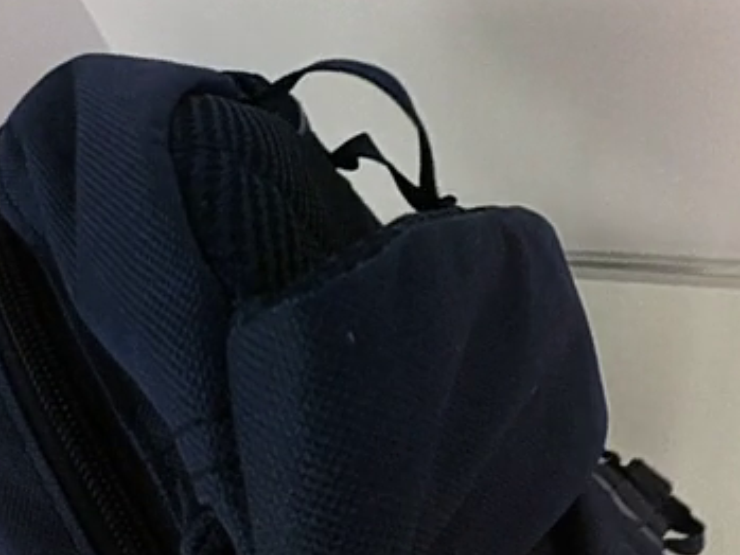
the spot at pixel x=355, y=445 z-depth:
8.0 centimetres
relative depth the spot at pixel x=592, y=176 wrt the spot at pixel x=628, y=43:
12.2 centimetres
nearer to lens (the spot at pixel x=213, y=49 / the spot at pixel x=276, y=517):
the spot at pixel x=276, y=517
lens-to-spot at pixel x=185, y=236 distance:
9.5 centimetres
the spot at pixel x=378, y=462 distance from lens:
8.1 centimetres
